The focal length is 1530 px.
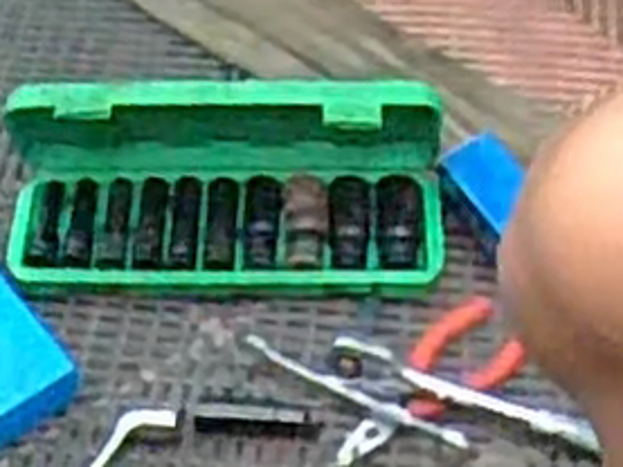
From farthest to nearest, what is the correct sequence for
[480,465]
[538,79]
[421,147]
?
[538,79] > [421,147] > [480,465]

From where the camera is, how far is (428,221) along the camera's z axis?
1.052m

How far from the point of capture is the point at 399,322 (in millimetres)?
1026

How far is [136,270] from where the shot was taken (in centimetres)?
102.6

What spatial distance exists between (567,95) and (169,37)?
322 mm

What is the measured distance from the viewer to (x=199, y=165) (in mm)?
1065

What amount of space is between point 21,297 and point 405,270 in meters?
0.258

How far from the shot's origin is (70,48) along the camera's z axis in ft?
4.084

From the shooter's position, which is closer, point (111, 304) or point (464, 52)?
point (111, 304)

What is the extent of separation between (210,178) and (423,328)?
184 mm

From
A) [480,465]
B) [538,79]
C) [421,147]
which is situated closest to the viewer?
[480,465]

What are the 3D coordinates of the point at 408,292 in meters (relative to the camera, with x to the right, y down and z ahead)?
(0.064, 0.039, 1.029)

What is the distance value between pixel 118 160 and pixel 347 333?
212 millimetres

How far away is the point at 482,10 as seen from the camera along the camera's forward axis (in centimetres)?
123.1

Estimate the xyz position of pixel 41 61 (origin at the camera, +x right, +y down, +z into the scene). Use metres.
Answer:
(-0.221, -0.141, 1.237)

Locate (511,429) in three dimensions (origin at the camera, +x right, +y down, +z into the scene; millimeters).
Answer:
(123, 121, 958)

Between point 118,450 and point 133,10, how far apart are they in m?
0.440

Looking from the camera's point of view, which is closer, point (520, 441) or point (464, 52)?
point (520, 441)

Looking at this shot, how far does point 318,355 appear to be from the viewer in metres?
1.001

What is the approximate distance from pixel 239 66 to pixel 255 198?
0.208m

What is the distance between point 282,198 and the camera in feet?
3.459

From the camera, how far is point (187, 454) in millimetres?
954

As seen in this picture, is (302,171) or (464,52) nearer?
(302,171)
